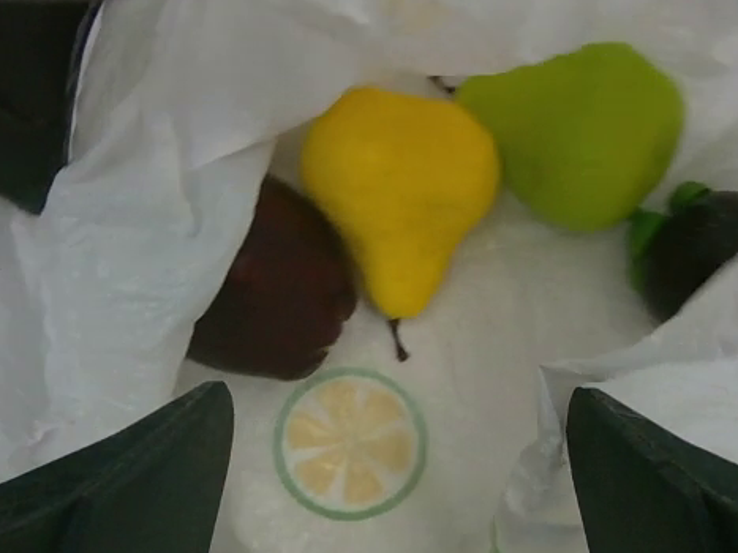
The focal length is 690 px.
1. Is the pointing axis of your fingers within 0.02 metres of the yellow pear at (402, 185)?
No
2. Is the pointing axis of your fingers within 0.04 metres of the green pear at (577, 130)?
No
3. Is the pointing axis of your fingers within 0.05 metres of the dark purple fruit?
No
4. The lemon-slice logo is on the left or the right of the end effector?
left
